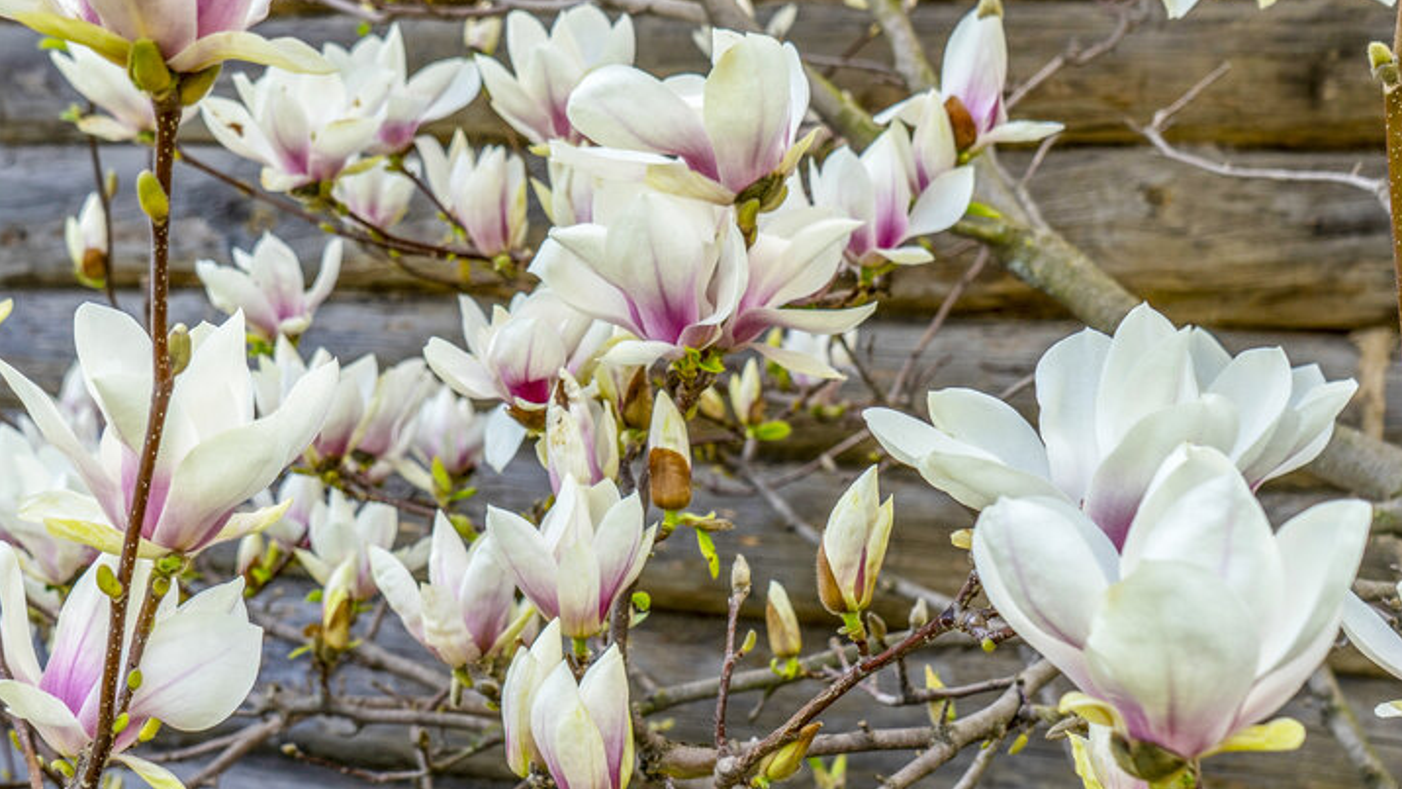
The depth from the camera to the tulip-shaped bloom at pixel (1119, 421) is 55 centimeters.
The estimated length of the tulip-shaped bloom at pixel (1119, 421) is 15 centimeters.
